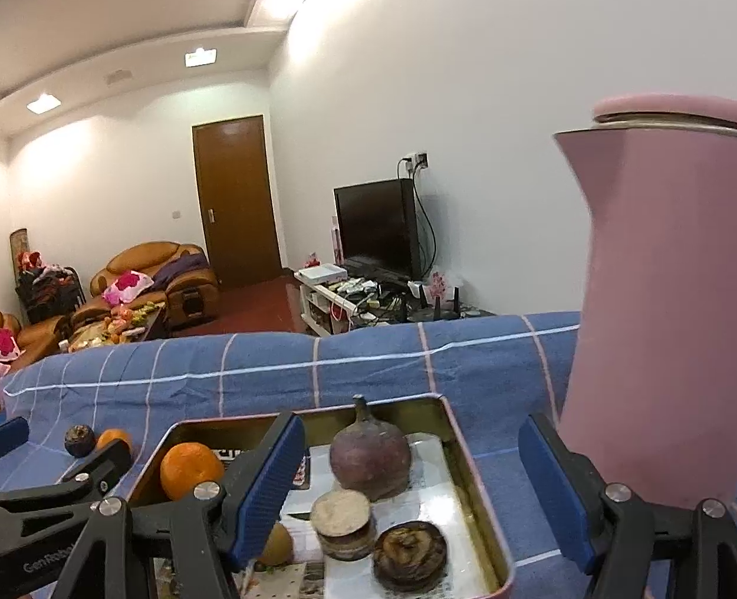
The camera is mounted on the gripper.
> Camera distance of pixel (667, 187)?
Roughly 8.7 centimeters.
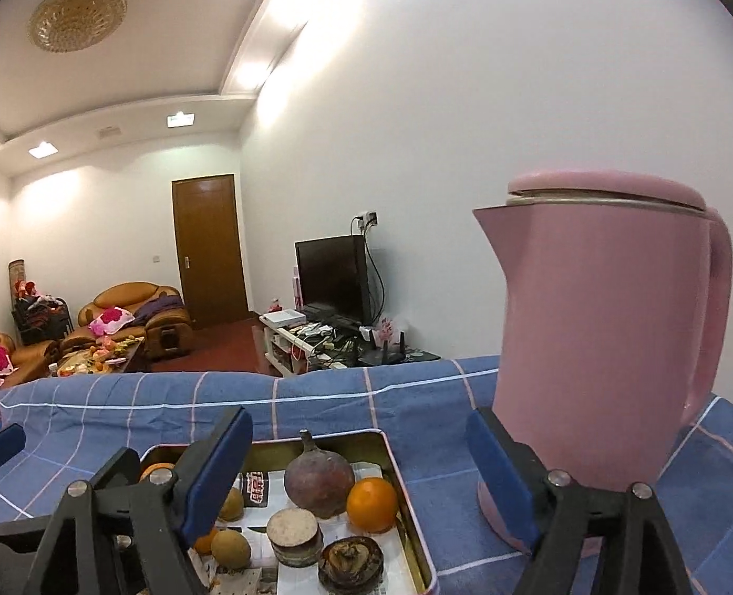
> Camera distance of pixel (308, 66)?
Roughly 198.7 centimeters.
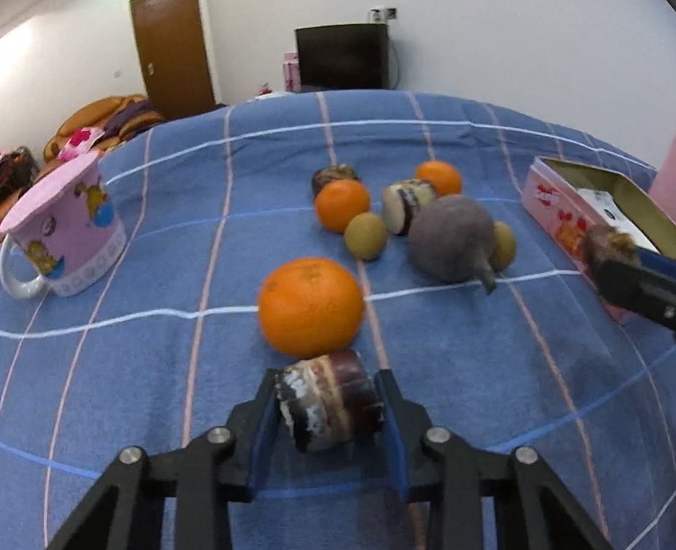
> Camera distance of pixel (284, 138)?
Roughly 24.6 centimeters.
